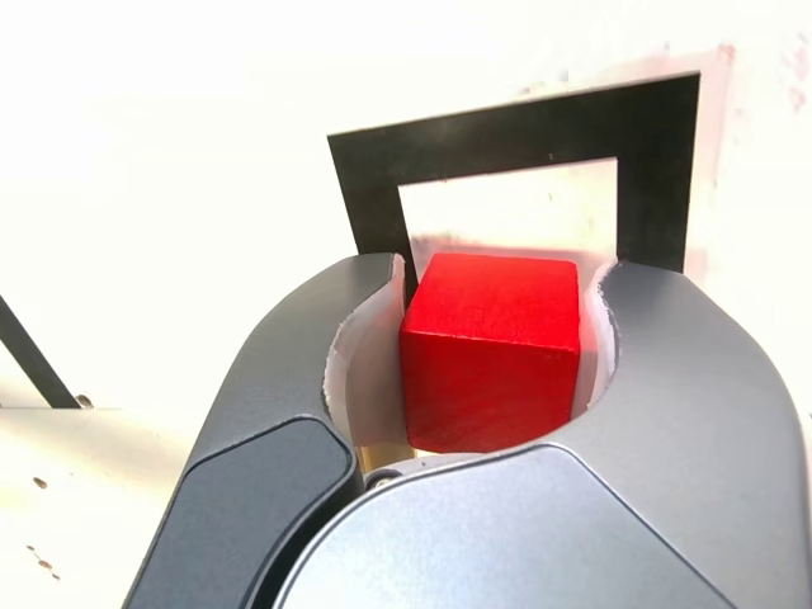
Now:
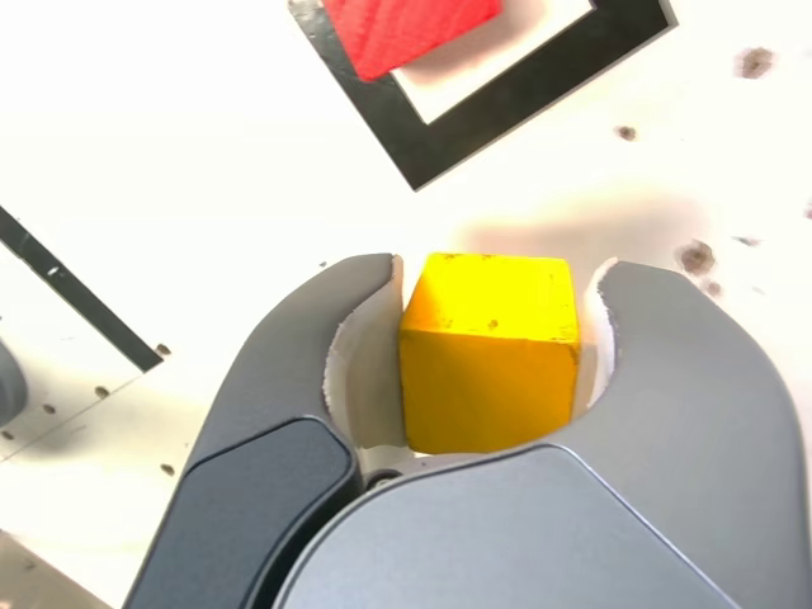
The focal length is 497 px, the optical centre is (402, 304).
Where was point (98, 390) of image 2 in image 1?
out of view
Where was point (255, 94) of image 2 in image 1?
[287, 273]
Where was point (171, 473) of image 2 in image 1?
[43, 486]
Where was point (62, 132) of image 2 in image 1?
[55, 197]
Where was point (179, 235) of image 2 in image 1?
[149, 331]
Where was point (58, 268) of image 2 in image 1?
out of view
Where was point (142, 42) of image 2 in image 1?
[188, 177]
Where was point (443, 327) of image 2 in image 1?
moved
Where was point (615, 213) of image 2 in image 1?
hidden
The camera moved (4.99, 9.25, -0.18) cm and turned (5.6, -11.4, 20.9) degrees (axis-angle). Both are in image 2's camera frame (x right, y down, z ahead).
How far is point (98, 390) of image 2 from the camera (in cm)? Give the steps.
Same point in image 1: out of view, so can't triangulate
Depth by eye ≈ 29.1 cm
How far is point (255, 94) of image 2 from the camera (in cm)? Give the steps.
Same point in image 1: (287, 273)
Lens distortion: small
Corrected for the turn = (287, 273) rotated by (-5.6, 11.4, -20.9) degrees = (391, 345)
Disparity in y = 345 - 94 = 251 px
Pixels from centre = 345 - 304 = 41 px
Depth = (focal length · move down - pixels from centre · move ahead) / disparity = (497 · 9.25 - 41 · (-0.18)) / 251 = (4597.25 - (-7.38)) / 251 = 4604.63 / 251 = 18.3 cm
